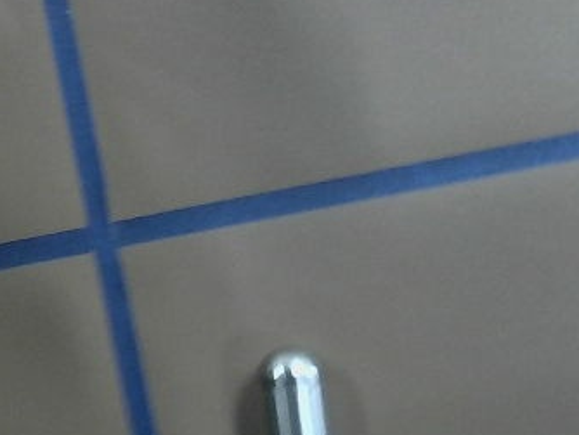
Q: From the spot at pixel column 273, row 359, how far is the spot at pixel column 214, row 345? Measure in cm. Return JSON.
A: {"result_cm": 2.2}
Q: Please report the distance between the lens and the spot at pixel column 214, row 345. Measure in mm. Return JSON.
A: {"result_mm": 291}
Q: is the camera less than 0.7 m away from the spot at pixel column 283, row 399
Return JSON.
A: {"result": true}
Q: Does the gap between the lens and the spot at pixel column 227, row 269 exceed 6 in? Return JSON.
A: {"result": true}
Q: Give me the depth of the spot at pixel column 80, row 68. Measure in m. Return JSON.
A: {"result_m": 0.299}
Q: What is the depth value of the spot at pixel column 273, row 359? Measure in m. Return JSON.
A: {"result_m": 0.288}
